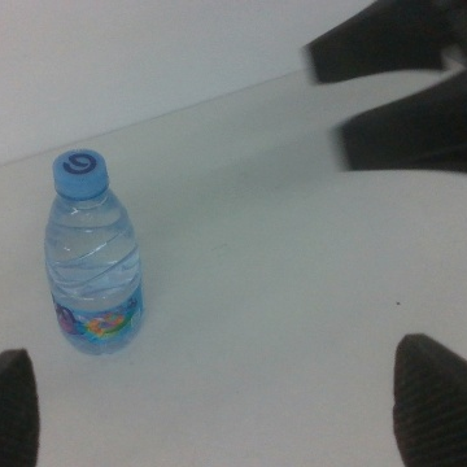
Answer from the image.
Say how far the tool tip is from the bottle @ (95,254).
10.6 in

